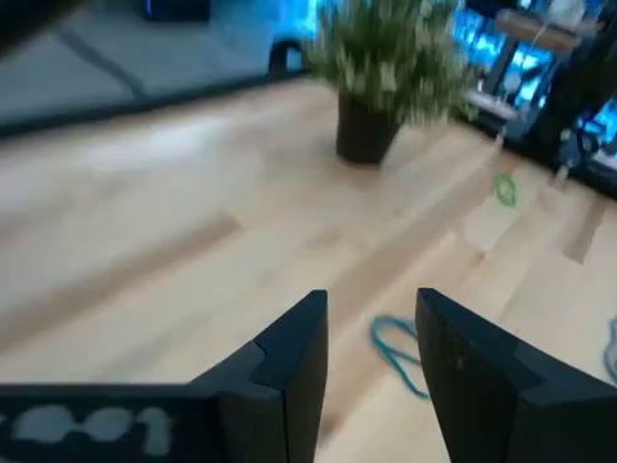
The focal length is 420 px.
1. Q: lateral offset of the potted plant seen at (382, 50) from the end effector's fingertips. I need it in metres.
Right by 0.030 meters.
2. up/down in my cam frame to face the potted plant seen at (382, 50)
Up.
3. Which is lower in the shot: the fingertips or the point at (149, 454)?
The point at (149, 454).
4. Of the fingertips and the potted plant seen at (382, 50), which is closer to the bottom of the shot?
The fingertips.
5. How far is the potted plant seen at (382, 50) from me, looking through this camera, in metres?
Roughly 0.394 meters.
